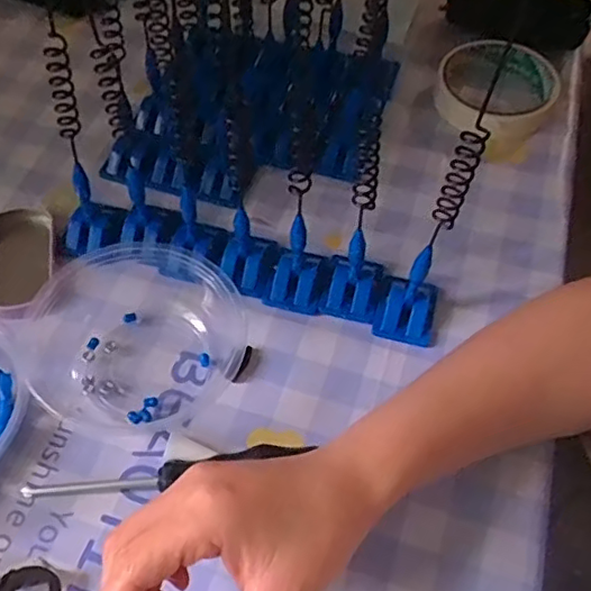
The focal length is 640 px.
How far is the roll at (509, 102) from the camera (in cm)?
48.3
